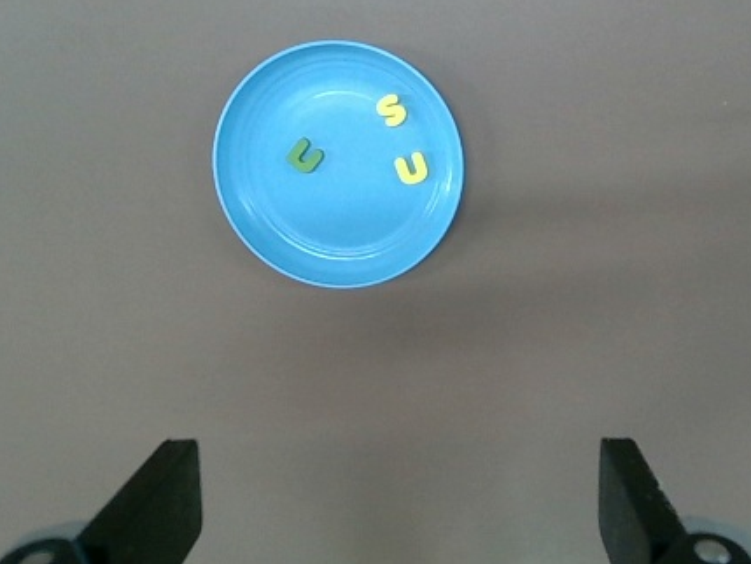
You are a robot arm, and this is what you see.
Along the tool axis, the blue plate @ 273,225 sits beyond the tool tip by 39.6 centimeters.
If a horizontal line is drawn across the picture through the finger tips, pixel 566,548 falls below it.
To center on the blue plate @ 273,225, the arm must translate left.
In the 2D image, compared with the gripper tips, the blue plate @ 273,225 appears higher.
